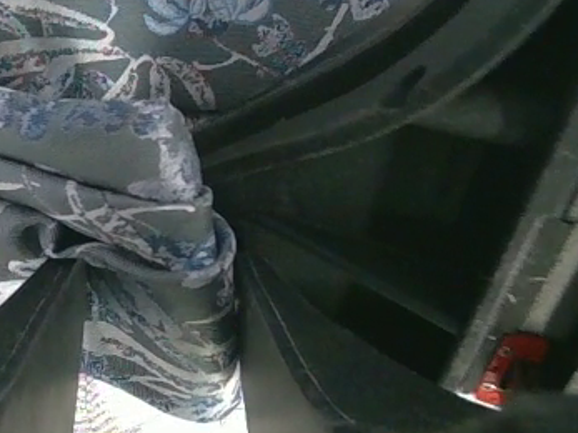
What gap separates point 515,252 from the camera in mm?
121

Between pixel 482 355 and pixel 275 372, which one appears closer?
pixel 275 372

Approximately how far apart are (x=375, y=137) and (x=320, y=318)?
4.0 cm

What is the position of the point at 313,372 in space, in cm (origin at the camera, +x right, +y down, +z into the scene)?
(0.2, 1.8, 8.6)

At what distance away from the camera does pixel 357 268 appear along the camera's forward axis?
0.141 metres

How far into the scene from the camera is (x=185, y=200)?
12.6 cm

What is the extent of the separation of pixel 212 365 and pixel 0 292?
0.149 feet

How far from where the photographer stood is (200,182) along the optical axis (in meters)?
0.132

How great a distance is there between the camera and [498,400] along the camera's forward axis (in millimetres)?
142

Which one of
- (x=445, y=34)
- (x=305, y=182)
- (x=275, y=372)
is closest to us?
(x=275, y=372)

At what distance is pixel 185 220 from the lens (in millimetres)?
125

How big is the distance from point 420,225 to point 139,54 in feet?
0.235

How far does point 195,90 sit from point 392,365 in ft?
0.306

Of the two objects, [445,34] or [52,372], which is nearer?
[52,372]

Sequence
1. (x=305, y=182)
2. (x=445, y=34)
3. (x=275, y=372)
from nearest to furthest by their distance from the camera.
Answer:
(x=275, y=372), (x=445, y=34), (x=305, y=182)

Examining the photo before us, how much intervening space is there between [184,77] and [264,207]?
0.039 m

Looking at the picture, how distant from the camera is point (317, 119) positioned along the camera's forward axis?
13.2 cm

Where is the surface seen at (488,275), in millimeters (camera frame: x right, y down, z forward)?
(33, 10, 128)

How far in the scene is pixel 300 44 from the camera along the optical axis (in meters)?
0.173

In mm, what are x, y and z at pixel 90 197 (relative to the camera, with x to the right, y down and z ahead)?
(-36, -3, 125)

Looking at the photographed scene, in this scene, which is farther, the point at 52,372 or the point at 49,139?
the point at 49,139

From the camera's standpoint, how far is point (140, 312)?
135 mm

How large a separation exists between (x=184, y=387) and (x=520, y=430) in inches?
4.48
